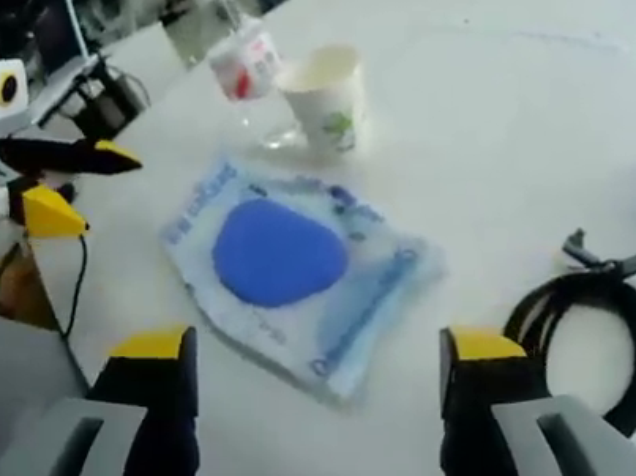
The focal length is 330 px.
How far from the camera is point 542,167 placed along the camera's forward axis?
0.205 meters

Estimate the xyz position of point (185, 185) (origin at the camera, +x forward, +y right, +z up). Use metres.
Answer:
(0.338, -0.143, 0.054)

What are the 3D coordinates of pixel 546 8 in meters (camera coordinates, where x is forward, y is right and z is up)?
(0.333, 0.361, 0.334)

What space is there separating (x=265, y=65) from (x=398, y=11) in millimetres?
350

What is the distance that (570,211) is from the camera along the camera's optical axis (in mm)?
179

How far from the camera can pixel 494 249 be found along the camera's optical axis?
0.188 m

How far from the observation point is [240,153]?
336mm

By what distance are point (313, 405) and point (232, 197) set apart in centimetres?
18.3

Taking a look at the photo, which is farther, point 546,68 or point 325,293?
point 546,68

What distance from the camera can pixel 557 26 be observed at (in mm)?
298

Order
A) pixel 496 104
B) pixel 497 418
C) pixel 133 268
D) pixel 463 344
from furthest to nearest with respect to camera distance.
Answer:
1. pixel 133 268
2. pixel 496 104
3. pixel 463 344
4. pixel 497 418

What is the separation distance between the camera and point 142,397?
68mm

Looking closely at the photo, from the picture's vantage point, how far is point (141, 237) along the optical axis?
1.018 ft

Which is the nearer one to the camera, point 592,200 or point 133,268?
point 592,200

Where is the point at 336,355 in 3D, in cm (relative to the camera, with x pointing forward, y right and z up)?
(16.8, 1.0, -6.2)

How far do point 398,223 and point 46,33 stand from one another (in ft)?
2.826

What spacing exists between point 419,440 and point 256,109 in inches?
14.79

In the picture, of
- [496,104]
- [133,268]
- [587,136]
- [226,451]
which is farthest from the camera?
[133,268]

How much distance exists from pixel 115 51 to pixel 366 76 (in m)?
1.925

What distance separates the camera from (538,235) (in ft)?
0.592

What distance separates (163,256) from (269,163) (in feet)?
0.436

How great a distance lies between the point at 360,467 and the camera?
0.472 ft

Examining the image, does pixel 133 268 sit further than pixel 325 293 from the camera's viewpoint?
Yes
